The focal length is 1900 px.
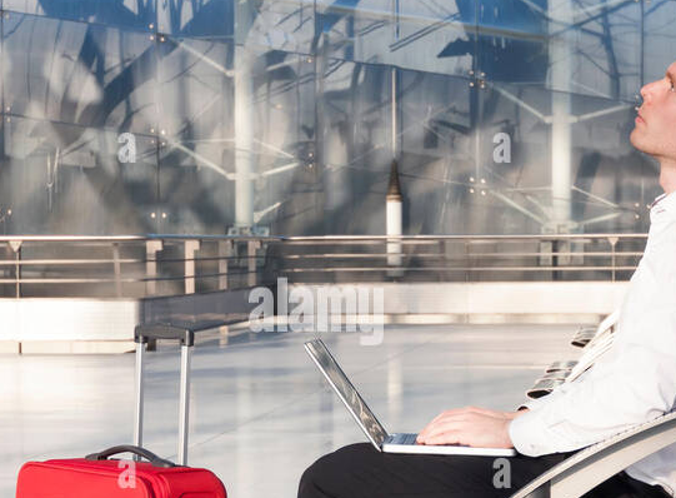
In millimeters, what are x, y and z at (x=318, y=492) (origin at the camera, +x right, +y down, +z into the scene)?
(-34, 408, 3181)

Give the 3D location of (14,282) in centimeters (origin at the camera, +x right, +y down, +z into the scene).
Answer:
(-295, 30, 1733)

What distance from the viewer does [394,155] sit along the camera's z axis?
27087mm

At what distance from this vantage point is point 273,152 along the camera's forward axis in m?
27.1

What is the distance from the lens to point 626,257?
23.7 m

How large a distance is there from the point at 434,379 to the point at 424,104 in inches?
593

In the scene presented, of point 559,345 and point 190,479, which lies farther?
point 559,345

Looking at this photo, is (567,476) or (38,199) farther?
(38,199)

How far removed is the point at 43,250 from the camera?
26.4 metres

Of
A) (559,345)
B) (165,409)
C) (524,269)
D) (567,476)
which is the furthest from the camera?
(524,269)

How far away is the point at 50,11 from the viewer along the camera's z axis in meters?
27.4

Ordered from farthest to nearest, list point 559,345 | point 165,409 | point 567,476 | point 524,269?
point 524,269 → point 559,345 → point 165,409 → point 567,476

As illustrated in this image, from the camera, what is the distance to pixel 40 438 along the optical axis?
8783mm

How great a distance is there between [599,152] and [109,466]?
23.8 meters

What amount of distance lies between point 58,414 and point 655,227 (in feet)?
23.8

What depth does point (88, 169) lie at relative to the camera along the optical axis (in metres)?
27.4

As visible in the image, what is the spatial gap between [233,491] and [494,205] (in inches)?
793

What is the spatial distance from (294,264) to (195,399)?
14357mm

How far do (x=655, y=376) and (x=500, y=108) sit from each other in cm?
2423

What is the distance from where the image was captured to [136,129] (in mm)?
27304

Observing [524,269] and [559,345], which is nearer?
[559,345]

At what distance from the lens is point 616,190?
26.7m

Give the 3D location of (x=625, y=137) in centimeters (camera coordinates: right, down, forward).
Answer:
(395, -153, 2637)
